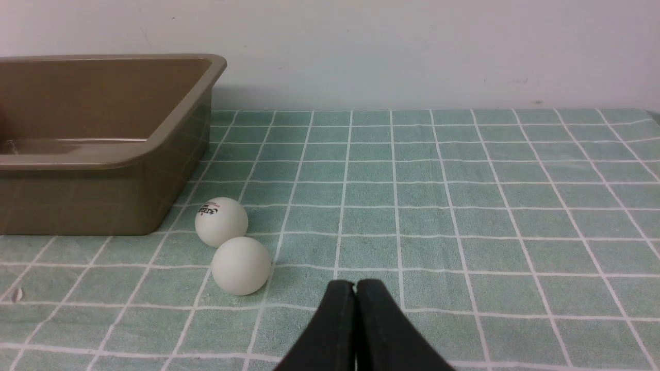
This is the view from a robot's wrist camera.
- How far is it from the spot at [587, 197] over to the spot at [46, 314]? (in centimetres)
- About 44.3 cm.
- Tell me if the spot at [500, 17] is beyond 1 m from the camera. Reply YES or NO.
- NO
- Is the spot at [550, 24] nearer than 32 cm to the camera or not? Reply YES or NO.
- NO
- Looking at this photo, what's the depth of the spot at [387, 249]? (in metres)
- 0.372 m, roughly.
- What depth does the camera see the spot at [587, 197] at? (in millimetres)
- Roughly 416 mm from the viewpoint.
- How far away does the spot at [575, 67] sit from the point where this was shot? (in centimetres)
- Close to 55.0 cm.
